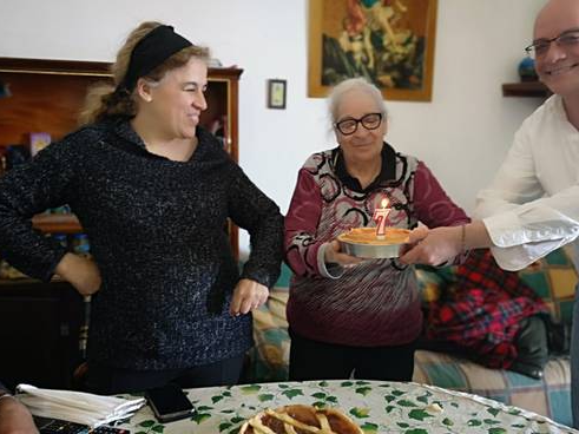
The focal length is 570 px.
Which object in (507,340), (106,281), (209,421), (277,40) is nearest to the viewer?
(209,421)

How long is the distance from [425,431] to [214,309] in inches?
23.2

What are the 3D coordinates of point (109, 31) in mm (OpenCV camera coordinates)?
(-941, -972, 3053)

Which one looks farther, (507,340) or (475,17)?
(475,17)

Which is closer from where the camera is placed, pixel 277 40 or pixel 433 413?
pixel 433 413

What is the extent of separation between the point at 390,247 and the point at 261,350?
1.51 meters

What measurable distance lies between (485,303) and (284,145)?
4.74 ft

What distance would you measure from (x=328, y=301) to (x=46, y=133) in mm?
2120

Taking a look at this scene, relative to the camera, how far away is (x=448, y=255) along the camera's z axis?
1335mm

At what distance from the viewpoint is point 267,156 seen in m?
3.35

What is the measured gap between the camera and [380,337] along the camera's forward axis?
156cm

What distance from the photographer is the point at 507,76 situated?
3500 millimetres

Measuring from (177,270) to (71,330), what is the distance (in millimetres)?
1483

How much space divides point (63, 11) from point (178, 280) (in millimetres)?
2180

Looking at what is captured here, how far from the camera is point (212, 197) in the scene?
1.48 meters

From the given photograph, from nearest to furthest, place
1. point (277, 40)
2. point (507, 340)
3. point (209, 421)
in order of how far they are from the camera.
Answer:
point (209, 421)
point (507, 340)
point (277, 40)

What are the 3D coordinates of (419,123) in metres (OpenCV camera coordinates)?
(0.80, -0.58, 3.48)

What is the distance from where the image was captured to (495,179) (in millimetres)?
1591

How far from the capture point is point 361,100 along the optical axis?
1595 mm

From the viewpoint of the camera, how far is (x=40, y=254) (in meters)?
1.48

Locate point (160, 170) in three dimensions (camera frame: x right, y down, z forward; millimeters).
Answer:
(-316, -115, 1433)

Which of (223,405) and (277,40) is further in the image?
(277,40)

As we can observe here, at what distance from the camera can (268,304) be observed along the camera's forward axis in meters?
2.91
